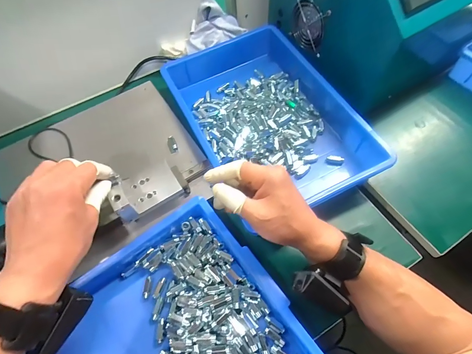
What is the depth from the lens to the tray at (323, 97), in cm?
48.0
